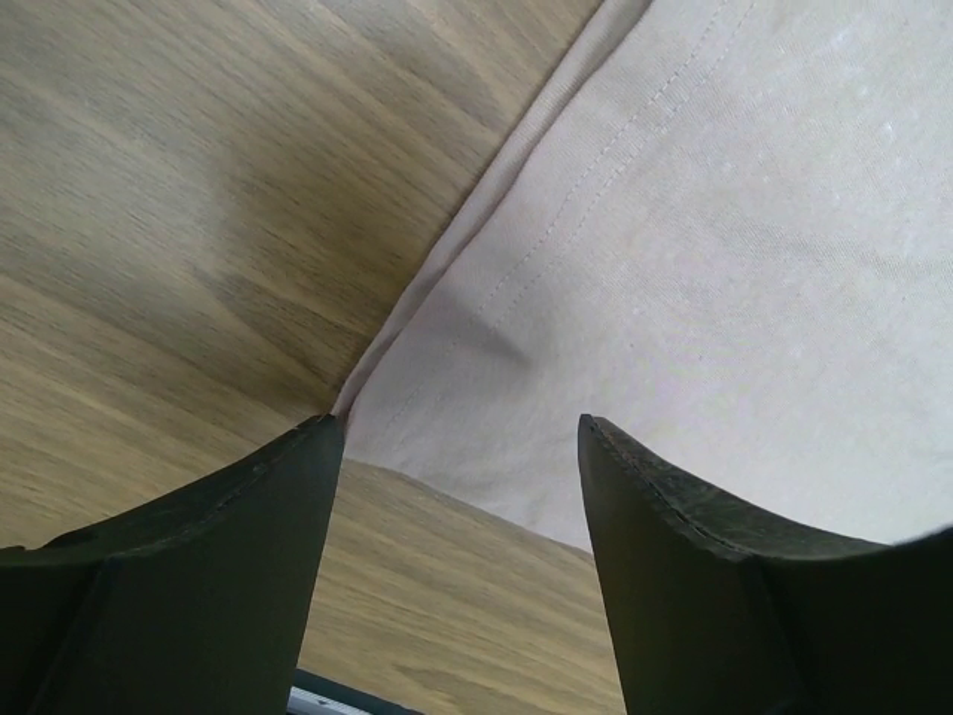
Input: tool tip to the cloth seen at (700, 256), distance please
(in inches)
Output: 3.2
